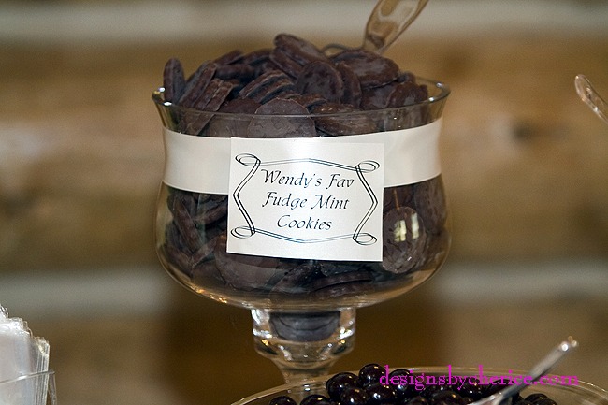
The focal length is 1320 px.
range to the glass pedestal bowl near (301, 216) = 30 inches
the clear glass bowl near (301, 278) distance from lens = 30 inches
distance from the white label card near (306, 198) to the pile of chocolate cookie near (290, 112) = 2 inches
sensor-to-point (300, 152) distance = 30 inches
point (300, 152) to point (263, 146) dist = 1 inch
